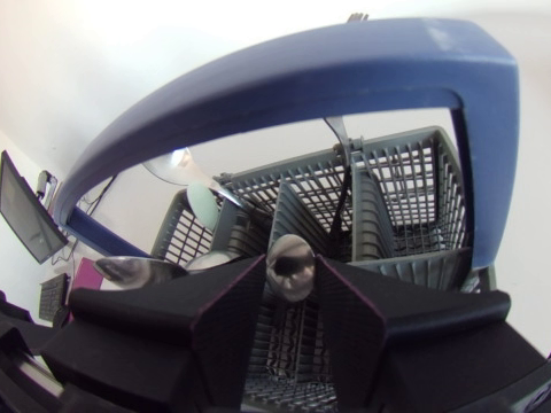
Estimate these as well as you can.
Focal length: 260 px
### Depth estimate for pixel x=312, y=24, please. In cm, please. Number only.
49.2

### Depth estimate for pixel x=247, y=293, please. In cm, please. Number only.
7.9

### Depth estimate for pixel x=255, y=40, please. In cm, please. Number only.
56.0

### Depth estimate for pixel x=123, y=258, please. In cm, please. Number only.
10.9

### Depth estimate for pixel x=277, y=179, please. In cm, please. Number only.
18.3

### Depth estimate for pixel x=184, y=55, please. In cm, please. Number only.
62.7

